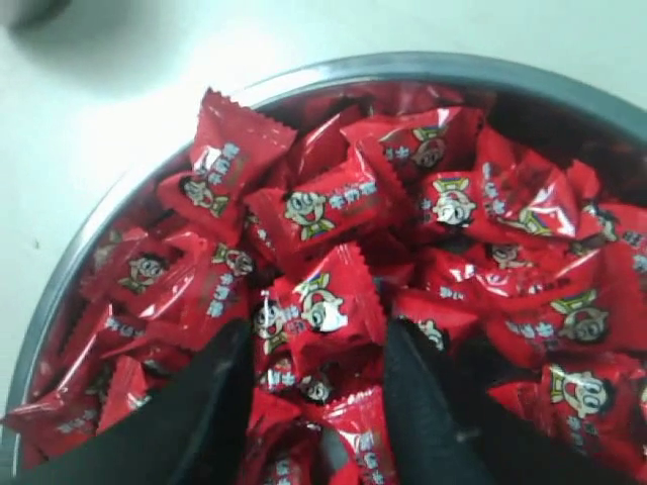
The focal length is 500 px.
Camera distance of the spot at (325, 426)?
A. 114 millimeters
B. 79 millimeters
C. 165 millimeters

C

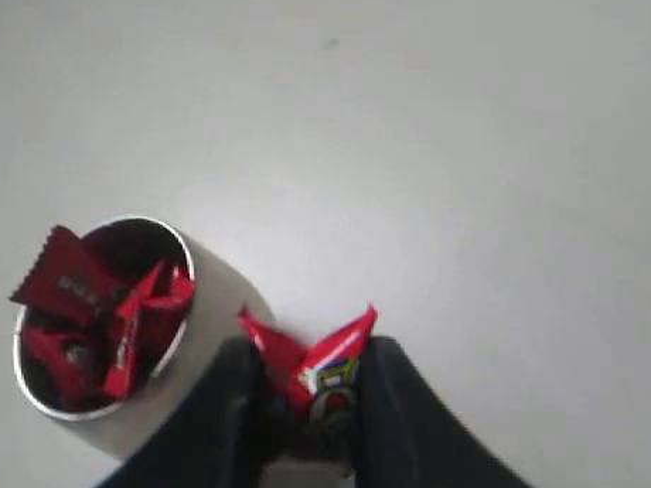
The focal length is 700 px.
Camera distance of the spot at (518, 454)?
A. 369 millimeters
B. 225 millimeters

B

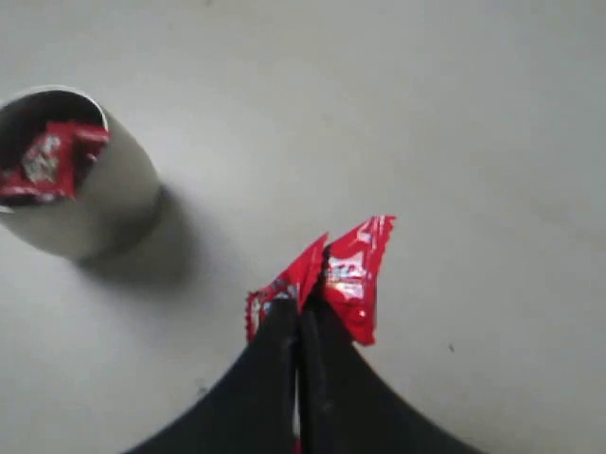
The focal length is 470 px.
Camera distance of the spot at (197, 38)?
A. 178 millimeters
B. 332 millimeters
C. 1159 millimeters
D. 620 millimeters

B

